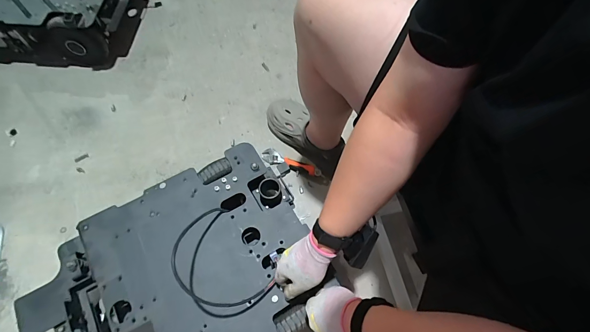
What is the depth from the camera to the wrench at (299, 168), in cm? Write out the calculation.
Edges: (261, 153), (329, 182)
True size across the line of sight ≈ 22.3 cm
Size in the image = √((329 - 261)² + (182 - 153)²) = 74 px
Focal length ≈ 300 px
Distance from the camera = focal length × true size / size in the image = 300 × 22.3 / 74 = 90.4 cm
